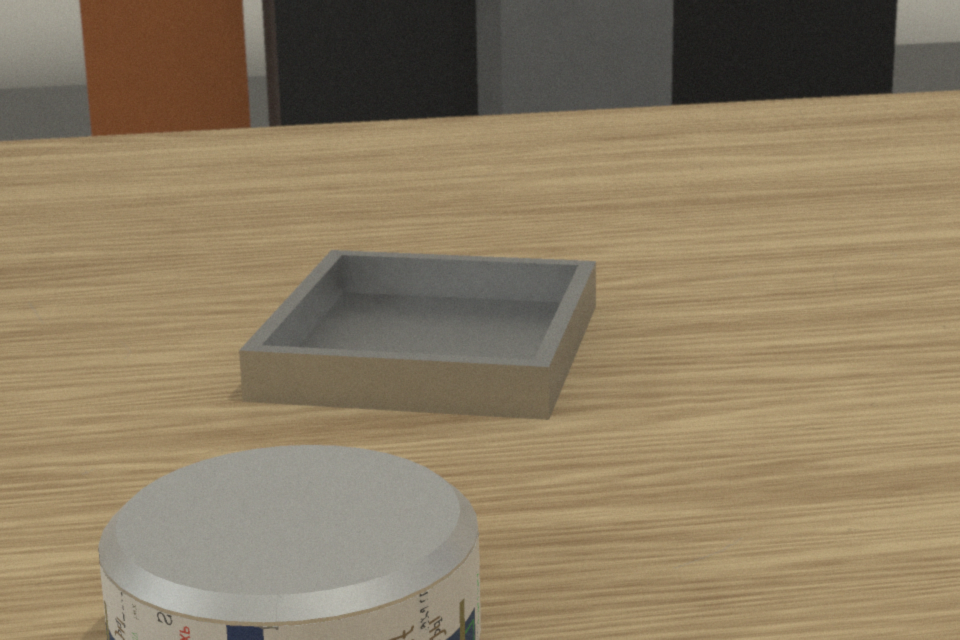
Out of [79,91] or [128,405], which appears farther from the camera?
[79,91]

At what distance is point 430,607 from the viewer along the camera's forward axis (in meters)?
0.379

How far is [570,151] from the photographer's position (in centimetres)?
85.2

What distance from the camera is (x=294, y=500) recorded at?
409mm

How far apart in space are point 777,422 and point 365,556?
0.633 feet

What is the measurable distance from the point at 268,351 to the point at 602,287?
0.509 ft

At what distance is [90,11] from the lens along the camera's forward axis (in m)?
2.527

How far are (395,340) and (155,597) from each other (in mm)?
237

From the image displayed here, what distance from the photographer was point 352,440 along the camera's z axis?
1.736 feet

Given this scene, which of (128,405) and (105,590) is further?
(128,405)

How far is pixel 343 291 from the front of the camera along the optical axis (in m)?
0.650

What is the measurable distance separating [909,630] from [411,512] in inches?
4.74

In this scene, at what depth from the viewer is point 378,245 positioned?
0.714 meters

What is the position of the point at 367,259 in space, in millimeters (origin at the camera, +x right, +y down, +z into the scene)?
(-40, -22, 644)

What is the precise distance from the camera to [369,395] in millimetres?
550

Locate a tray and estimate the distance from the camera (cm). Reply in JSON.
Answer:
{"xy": [424, 322], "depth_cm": 61.7}

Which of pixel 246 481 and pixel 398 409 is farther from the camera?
pixel 398 409

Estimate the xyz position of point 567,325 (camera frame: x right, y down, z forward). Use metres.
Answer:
(0.028, 0.002, 0.570)
